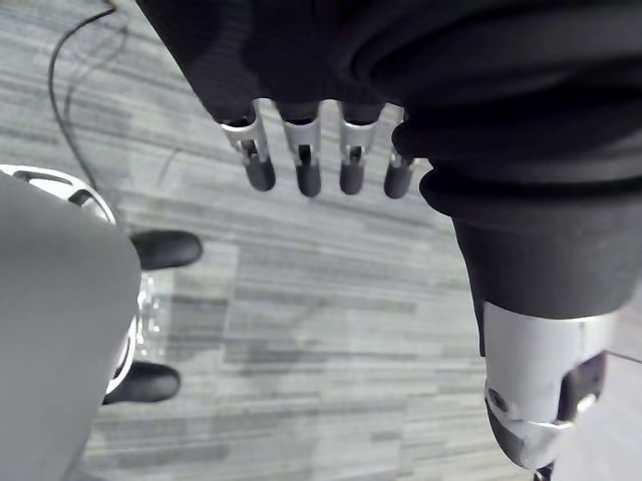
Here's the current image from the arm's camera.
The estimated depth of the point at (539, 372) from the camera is 84 millimetres.
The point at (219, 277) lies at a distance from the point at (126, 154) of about 269 millimetres.
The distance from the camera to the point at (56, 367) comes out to 124 millimetres.
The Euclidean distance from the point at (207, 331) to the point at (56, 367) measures 505 millimetres.
